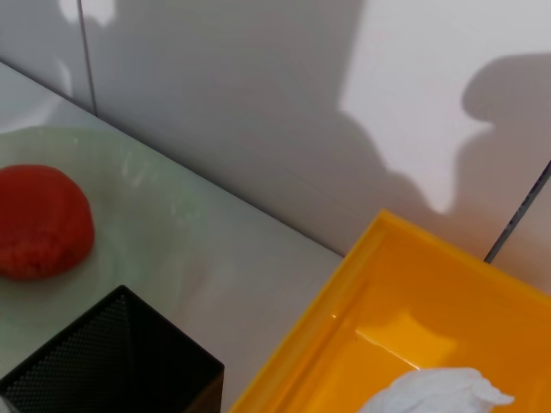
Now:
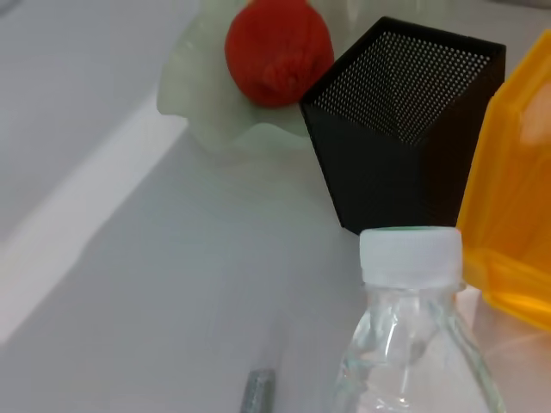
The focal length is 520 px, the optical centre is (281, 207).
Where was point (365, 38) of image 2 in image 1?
[96, 310]
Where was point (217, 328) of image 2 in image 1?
out of view
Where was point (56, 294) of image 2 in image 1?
out of view
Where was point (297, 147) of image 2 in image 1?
[23, 345]
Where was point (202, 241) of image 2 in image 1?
out of view
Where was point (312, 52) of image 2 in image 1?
[61, 243]
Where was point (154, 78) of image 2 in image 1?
out of view
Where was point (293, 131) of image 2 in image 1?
[23, 321]
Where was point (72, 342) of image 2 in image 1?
out of view
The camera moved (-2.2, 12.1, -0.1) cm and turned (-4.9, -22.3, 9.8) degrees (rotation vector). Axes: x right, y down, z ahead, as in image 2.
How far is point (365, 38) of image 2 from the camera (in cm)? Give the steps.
Match in image 1: (96, 310)
Lens distortion: small
With the camera's turn undone = (96, 310) rotated by (4.9, 22.3, -9.8) degrees = (321, 271)
Disparity in y = 271 - 38 = 233 px
Pixels from centre = 271 - 207 = 64 px
Depth = (focal length · move down - pixels from centre · move ahead) / disparity = (520 · 12.1 - 64 · (-0.1)) / 233 = (6292 - (-6.4)) / 233 = 6298.4 / 233 = 27.0 cm
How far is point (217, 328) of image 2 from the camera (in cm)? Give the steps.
Match in image 1: out of view, so can't triangulate
Depth ≈ 31.8 cm
